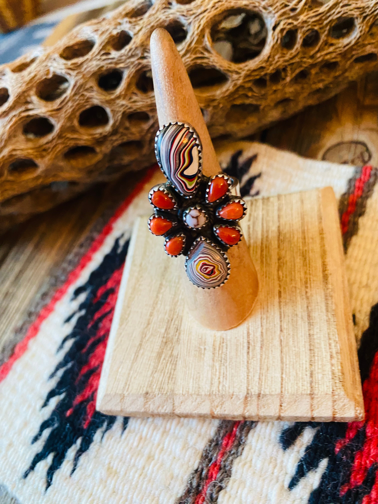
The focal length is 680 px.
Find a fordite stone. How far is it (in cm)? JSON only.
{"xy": [180, 156], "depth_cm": 18.2}
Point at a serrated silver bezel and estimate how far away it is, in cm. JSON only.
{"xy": [198, 147], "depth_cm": 18.3}
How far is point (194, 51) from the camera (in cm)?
23.8
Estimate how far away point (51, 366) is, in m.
0.251
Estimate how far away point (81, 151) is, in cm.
27.0
